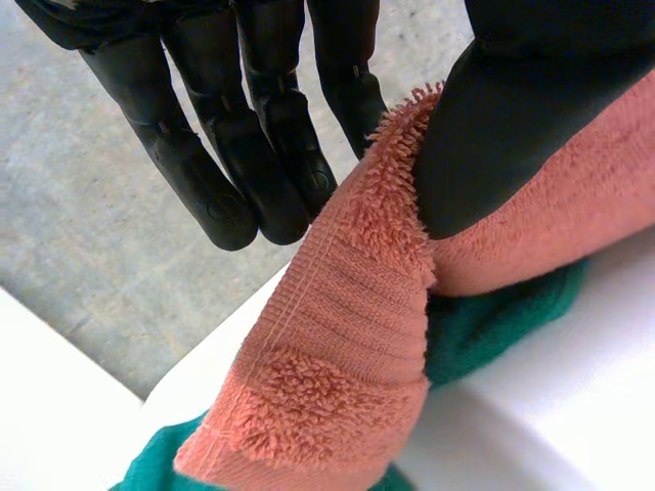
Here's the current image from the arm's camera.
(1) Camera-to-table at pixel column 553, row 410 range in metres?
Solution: 0.182 meters
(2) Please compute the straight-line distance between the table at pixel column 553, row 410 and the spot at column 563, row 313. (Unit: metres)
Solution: 0.051 meters
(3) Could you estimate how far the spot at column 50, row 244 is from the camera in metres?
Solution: 0.526 meters
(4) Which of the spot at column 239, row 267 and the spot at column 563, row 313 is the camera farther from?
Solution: the spot at column 239, row 267
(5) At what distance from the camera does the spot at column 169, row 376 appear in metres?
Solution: 0.582 meters
